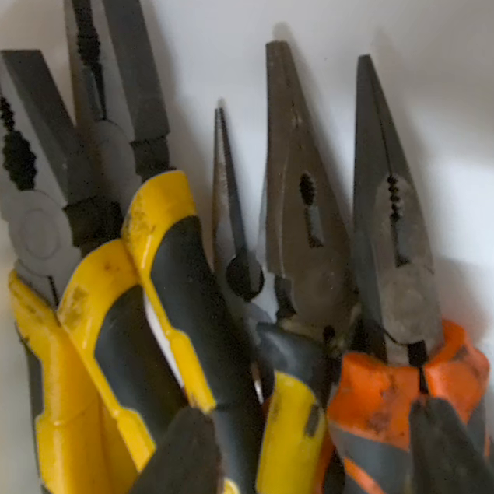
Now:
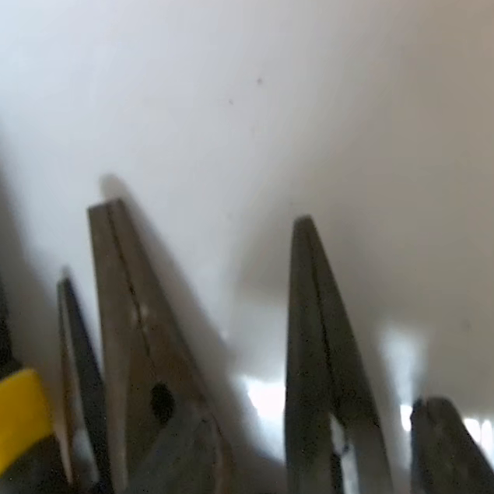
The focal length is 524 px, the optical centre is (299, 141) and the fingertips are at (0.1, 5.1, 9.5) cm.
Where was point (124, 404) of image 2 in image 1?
[283, 182]
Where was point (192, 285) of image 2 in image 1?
[324, 106]
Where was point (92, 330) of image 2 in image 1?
[239, 142]
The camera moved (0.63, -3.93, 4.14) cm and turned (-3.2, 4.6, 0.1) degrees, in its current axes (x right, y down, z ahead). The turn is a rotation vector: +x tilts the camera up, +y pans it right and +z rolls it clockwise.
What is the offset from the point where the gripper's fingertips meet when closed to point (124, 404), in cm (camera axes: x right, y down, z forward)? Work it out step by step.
Same point in image 1: (283, 182)
Lens distortion: small
Corrected for the turn = (283, 182) rotated by (3.2, -4.6, -0.1) degrees = (241, 153)
Disparity in y = 153 - 404 = -251 px
Pixels from centre = 153 - 141 = 12 px
Depth = (focal length * move down - pixels from centre * move ahead) / disparity = (524 * (-3.93) - 12 * 4.14) / (-251) = (-2059.32 - 49.68) / (-251) = -2109 / (-251) = 8.4 cm
Right of the camera: about -2.8 cm
Down from the camera: about 3.9 cm
Offset = (right, down, depth) - fingertips = (-2.8, 3.9, 8.4) - (0.1, 5.1, 9.5) = (-2.9, -1.2, -1.1) cm
Between the fingers? maybe
